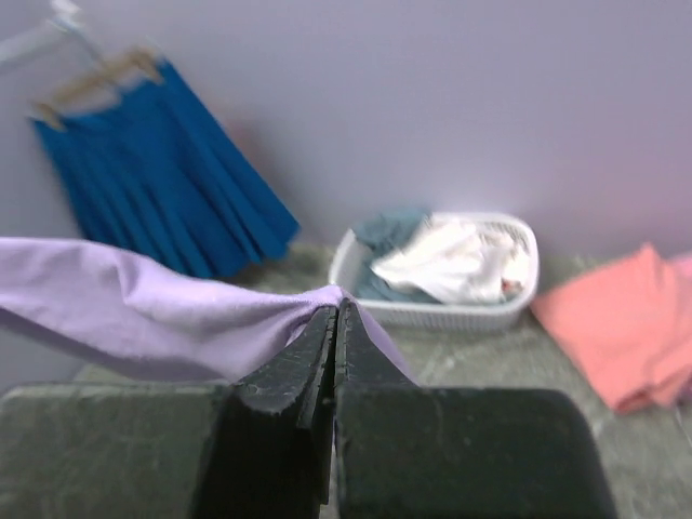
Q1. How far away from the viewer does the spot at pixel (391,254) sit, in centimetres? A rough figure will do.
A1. 79

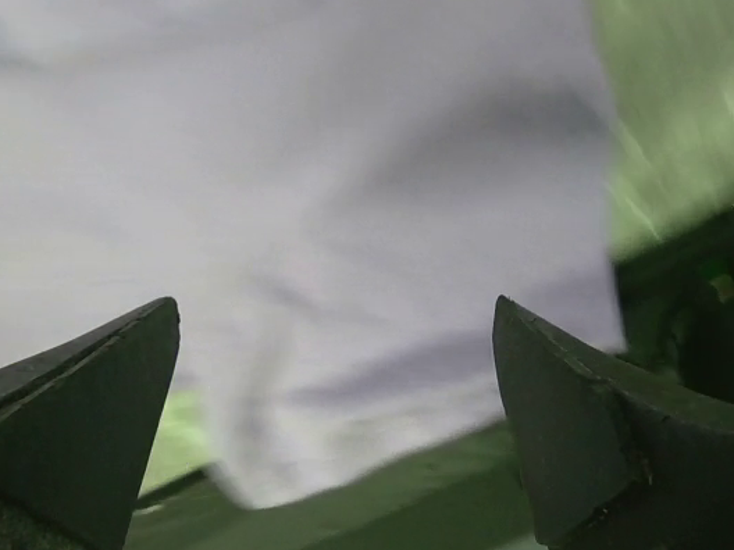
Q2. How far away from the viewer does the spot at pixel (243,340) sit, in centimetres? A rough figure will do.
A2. 25

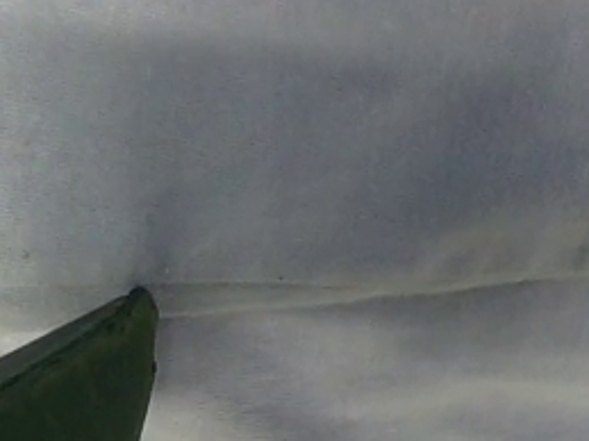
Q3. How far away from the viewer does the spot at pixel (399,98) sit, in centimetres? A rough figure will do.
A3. 15

